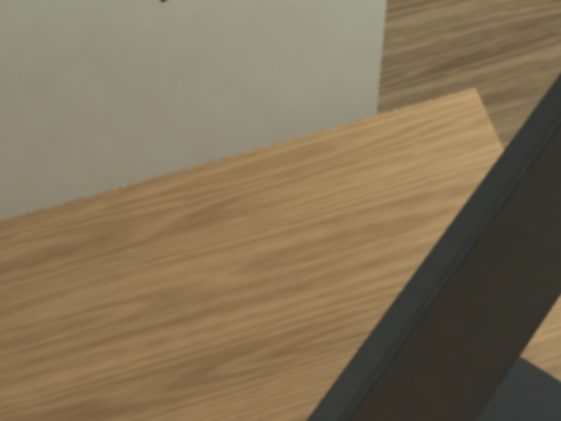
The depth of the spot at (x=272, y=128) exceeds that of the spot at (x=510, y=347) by 0.67 metres.
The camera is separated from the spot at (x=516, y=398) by 0.86 metres.
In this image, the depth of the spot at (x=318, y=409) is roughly 0.37 metres.
